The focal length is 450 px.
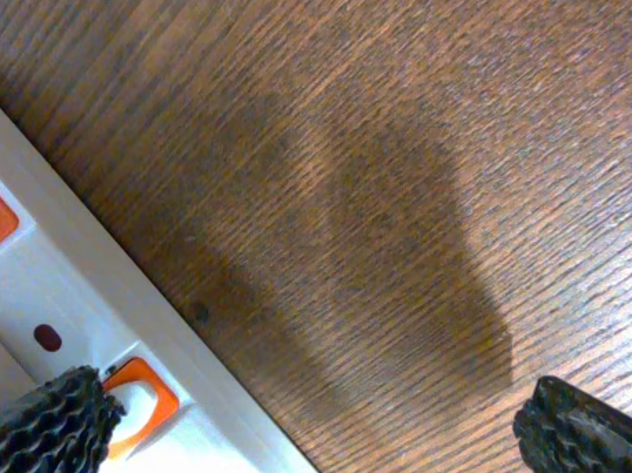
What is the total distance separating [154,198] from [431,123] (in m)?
0.070

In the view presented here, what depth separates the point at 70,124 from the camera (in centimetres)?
11.4

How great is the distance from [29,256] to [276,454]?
0.073 metres

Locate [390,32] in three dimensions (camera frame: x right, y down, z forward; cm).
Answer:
(1.6, -4.3, 9.3)

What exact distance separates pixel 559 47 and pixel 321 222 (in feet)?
0.202

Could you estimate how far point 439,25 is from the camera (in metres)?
0.091

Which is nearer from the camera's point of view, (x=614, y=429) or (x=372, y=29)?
(x=614, y=429)

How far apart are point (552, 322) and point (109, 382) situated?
0.330 ft

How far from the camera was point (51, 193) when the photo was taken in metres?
0.107

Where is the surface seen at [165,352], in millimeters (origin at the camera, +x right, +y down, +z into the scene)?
(-34, 27, 102)

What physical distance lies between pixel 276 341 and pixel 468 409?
0.051 meters

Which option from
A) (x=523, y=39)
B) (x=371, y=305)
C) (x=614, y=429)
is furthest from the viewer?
(x=371, y=305)

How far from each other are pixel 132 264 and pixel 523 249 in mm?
95

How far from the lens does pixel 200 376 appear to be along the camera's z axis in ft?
0.348

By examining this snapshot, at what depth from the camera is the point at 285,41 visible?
98 millimetres

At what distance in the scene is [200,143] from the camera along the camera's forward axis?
10.9cm

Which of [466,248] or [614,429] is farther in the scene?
[466,248]

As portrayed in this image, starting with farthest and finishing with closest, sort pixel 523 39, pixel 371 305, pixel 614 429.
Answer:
1. pixel 371 305
2. pixel 523 39
3. pixel 614 429

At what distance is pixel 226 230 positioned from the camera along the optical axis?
0.113 metres

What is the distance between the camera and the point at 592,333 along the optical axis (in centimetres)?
9.9

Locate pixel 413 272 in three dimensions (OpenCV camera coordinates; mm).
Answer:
(23, 9, 105)

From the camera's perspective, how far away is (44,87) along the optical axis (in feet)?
0.371
